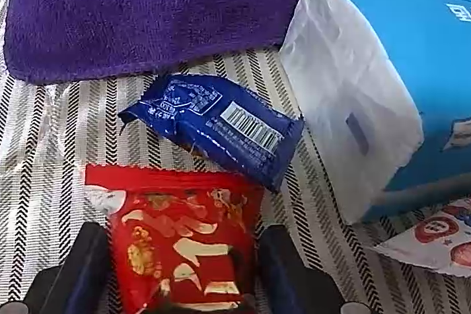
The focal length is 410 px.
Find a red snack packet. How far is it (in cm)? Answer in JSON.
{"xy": [185, 256], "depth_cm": 9.6}
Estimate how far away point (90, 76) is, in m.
0.17
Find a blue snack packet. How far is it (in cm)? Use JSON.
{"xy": [218, 123], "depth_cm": 12.8}
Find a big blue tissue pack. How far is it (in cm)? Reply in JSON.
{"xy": [456, 71], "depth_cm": 9.5}
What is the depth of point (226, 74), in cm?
17.2
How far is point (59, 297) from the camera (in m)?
0.08
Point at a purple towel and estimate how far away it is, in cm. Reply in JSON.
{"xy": [125, 18], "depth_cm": 15.2}
